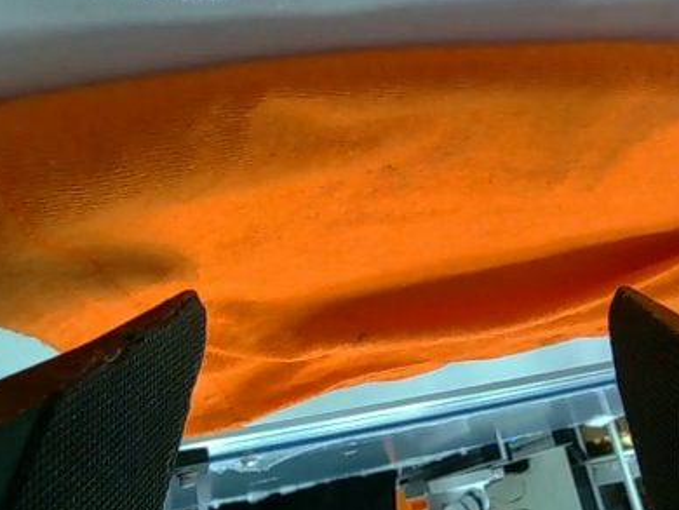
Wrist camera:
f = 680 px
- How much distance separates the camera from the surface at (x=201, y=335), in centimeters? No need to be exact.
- 15 centimeters
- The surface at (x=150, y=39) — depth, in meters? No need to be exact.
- 0.09 meters
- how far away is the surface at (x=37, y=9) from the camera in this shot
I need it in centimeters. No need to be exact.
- 8 centimeters
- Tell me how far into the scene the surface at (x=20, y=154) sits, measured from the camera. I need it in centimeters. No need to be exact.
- 9 centimeters
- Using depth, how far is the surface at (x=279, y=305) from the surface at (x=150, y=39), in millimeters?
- 104 millimeters
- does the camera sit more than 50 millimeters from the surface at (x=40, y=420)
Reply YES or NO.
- YES
